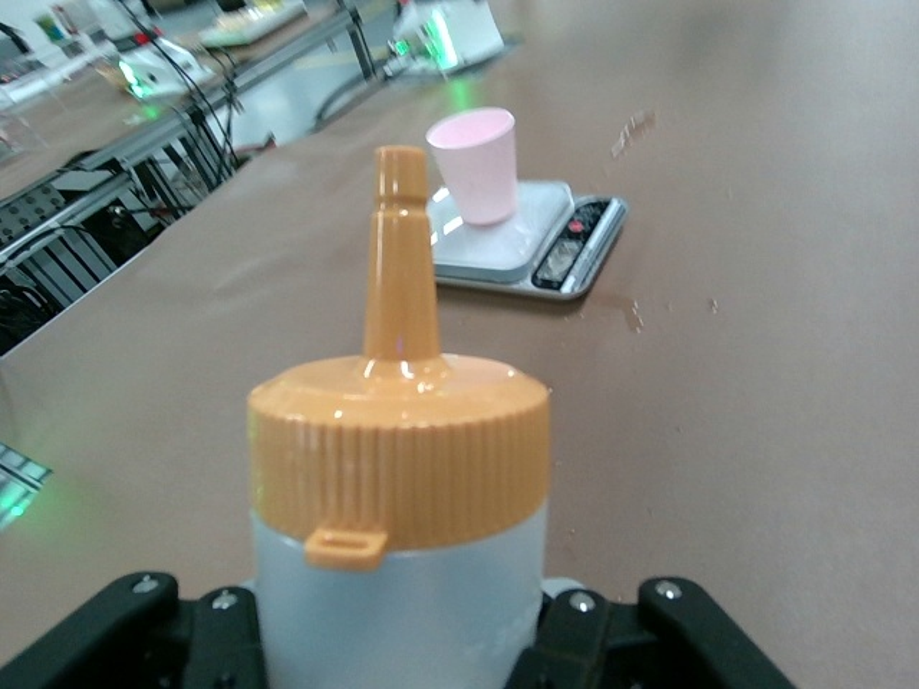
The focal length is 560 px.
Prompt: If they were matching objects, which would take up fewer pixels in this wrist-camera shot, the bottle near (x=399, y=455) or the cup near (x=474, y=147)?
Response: The cup

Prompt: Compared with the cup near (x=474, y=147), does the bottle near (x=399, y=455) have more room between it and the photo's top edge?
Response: Yes

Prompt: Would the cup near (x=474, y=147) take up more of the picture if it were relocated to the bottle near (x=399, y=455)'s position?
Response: Yes

